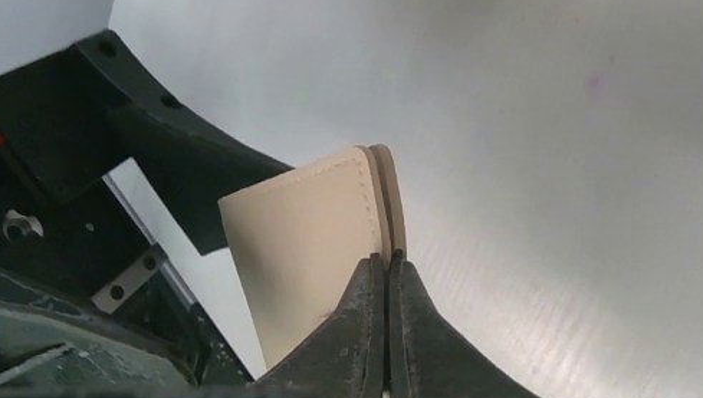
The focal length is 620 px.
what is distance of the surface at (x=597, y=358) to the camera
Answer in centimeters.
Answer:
~23.3 centimeters
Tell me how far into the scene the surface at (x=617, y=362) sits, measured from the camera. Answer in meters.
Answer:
~0.227 meters
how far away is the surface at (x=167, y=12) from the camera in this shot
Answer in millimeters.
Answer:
~540 millimeters
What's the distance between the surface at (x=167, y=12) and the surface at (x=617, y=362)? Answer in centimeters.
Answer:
~46.1 centimeters
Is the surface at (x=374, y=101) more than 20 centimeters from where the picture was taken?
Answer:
yes
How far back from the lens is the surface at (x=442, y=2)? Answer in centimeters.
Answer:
~30.1 centimeters
